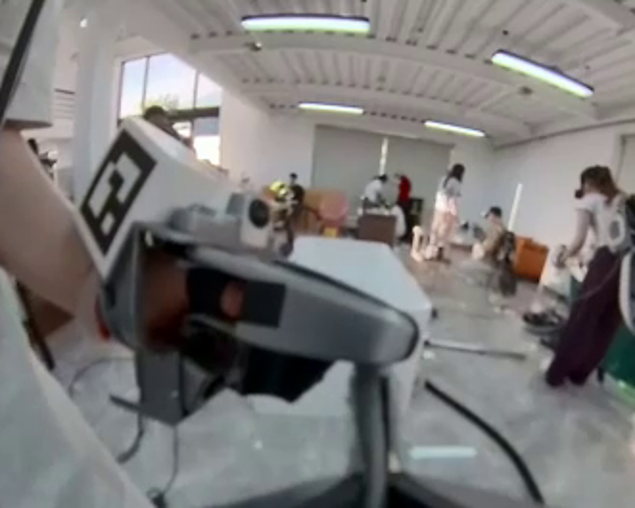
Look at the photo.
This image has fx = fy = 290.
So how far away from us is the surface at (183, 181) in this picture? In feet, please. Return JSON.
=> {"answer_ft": 0.6}
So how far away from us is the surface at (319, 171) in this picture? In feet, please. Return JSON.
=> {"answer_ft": 24.9}
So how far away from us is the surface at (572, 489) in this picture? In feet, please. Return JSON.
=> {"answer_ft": 2.0}
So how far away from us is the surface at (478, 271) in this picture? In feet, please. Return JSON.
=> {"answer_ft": 11.7}
